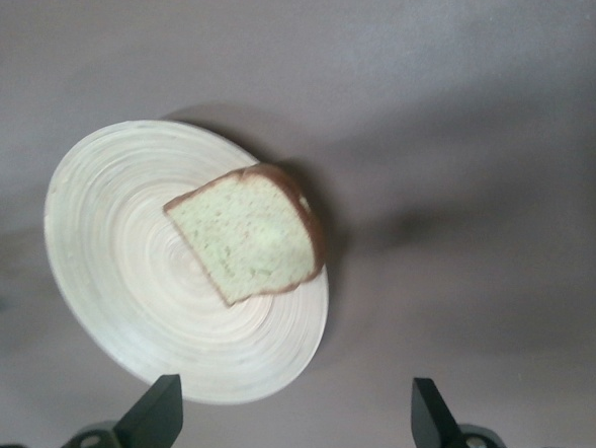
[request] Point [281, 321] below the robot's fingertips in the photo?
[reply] No
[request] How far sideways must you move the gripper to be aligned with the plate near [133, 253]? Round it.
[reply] Left by 0.20 meters
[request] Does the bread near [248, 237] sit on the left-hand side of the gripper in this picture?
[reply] Yes
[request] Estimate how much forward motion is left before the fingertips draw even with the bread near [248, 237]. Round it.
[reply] 0.18 meters
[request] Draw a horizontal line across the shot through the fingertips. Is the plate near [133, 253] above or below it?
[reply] Above
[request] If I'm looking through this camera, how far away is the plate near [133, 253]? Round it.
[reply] 0.42 meters
